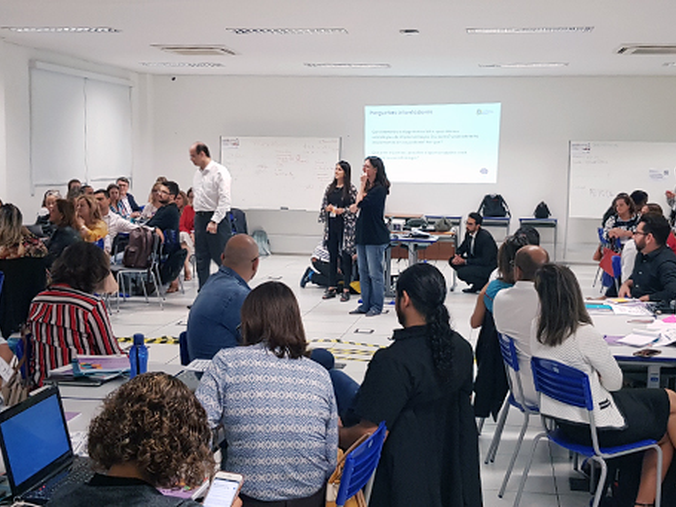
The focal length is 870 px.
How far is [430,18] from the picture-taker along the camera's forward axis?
26.0 ft

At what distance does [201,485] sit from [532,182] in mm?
12167

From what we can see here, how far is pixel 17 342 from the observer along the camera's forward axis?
4.23m

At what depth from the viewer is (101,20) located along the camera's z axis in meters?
8.38

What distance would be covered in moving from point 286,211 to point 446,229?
3353mm

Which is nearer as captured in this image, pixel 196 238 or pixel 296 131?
pixel 196 238

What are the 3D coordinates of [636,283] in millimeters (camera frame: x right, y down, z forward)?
(2163, 215, 6232)

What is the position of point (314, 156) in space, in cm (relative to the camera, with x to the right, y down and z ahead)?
(-38, -157, 1406)

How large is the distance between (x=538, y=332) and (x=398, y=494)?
3.86 feet

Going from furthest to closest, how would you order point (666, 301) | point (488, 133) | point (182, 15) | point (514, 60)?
1. point (488, 133)
2. point (514, 60)
3. point (182, 15)
4. point (666, 301)

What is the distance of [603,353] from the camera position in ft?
11.9

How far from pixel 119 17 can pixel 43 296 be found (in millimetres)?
4792

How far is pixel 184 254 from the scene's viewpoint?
9601 millimetres

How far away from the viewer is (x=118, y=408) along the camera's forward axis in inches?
72.6

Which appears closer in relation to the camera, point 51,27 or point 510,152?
point 51,27

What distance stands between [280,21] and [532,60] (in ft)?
14.4

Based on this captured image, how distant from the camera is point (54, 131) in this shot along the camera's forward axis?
11.3 m

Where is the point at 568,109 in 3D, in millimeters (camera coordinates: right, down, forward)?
(3615, -2262, 13527)

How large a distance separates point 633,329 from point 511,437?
0.94m

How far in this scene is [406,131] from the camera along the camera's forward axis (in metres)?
13.9

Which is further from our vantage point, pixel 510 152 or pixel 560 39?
pixel 510 152

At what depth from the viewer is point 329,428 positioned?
2.69 meters

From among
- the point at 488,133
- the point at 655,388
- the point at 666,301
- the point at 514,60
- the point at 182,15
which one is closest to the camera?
the point at 655,388
